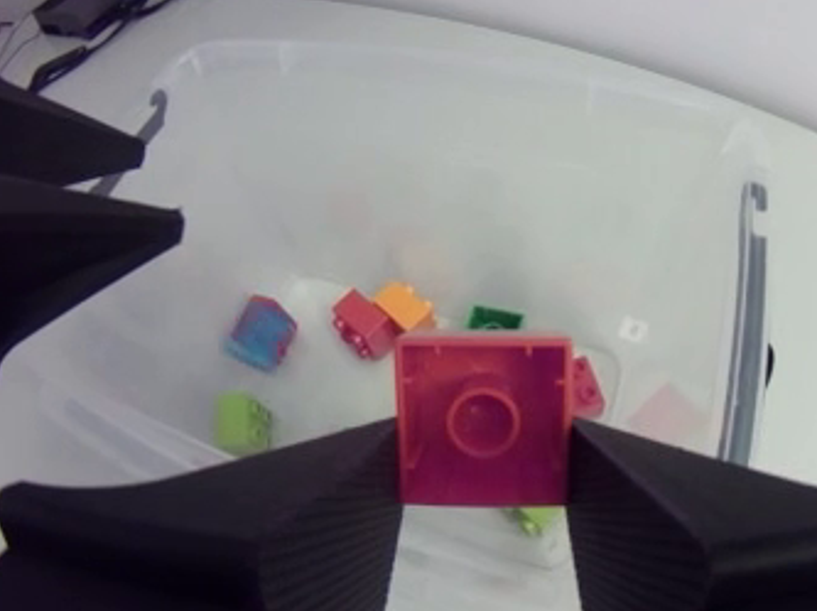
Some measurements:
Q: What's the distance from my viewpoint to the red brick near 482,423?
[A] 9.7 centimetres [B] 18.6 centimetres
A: A
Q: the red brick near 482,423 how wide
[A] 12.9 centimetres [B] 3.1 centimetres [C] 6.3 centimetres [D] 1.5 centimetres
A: B
